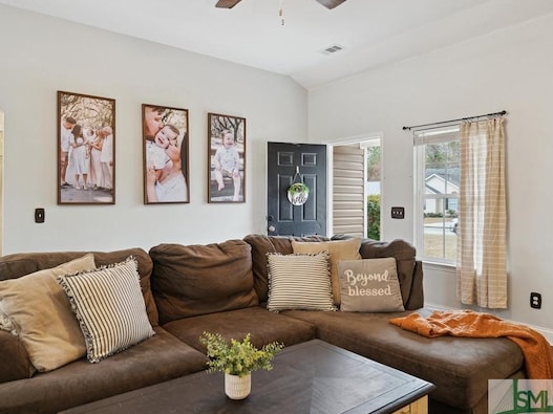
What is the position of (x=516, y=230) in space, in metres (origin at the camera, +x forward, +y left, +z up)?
(3.60, -2.12, -0.20)

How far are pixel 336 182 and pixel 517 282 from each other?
2.60 meters

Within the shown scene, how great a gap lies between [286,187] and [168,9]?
245 centimetres

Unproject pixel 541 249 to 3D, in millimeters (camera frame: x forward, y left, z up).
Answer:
(3459, -2246, -363)

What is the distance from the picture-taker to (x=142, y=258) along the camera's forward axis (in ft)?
8.00

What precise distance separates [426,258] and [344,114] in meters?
2.01

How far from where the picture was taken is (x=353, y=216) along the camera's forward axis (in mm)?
5919

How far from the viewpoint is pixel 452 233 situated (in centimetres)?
416

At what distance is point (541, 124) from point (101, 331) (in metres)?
3.69

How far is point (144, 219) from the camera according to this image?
4020 mm

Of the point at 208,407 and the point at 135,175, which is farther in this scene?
the point at 135,175

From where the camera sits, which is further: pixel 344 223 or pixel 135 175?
pixel 344 223

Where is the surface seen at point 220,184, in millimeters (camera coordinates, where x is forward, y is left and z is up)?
(4594, 652, 259)

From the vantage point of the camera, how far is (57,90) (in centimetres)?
350

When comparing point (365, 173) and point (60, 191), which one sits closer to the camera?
point (60, 191)

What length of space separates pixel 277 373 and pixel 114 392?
0.69 metres

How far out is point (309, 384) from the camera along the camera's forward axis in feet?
5.17

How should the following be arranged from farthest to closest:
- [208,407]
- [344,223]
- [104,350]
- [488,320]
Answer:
[344,223] → [488,320] → [104,350] → [208,407]

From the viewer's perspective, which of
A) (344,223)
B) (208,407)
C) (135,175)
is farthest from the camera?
(344,223)

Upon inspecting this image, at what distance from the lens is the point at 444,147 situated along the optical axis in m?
4.20

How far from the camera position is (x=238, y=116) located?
15.6ft

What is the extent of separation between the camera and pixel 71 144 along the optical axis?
3547mm

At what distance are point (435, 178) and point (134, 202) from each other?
10.3 ft
